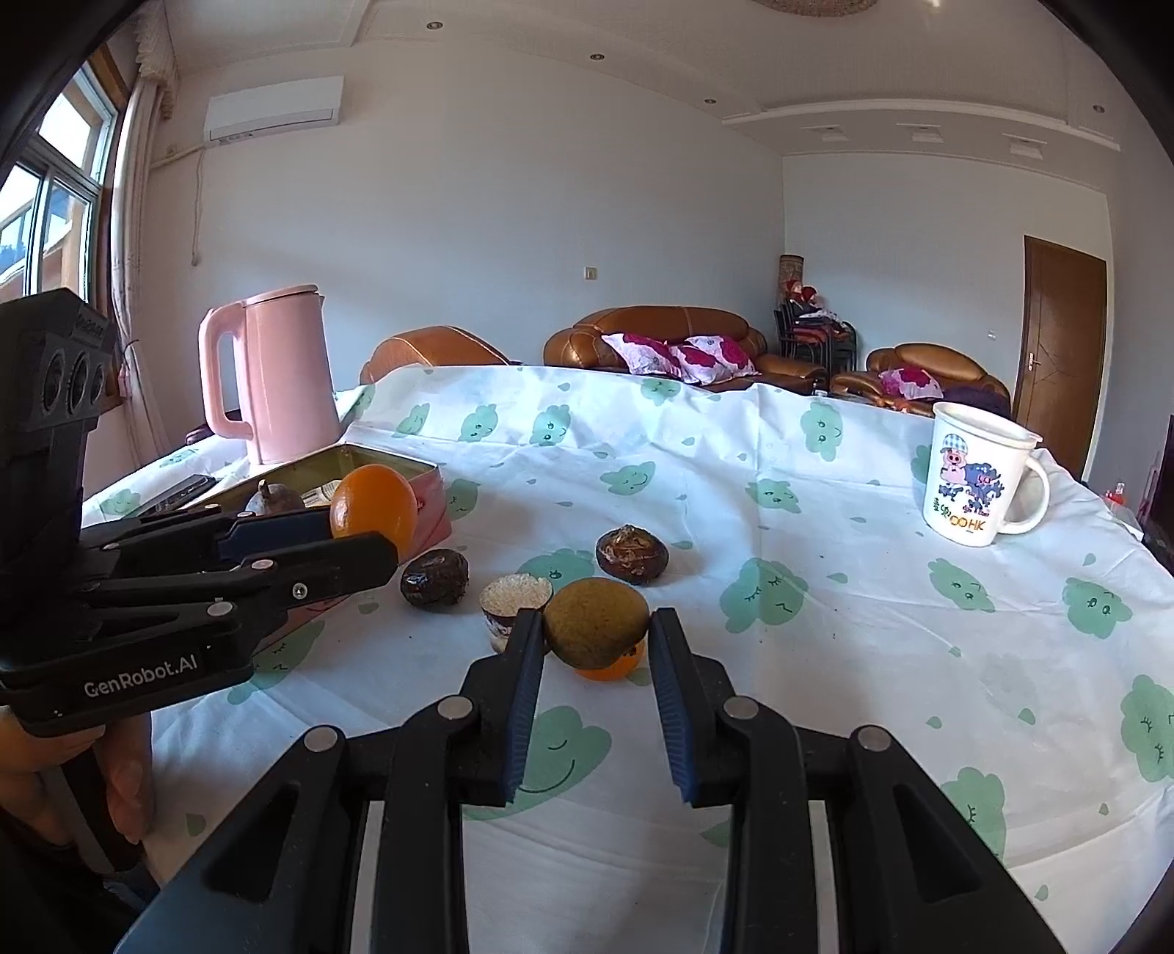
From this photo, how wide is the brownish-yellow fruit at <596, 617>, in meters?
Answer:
0.027 m
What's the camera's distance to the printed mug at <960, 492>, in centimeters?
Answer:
26.0 cm
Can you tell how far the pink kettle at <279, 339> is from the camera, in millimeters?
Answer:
415 mm
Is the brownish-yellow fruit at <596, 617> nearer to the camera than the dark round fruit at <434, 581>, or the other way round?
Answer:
The brownish-yellow fruit
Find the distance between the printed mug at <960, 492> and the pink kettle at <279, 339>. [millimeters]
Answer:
699 mm
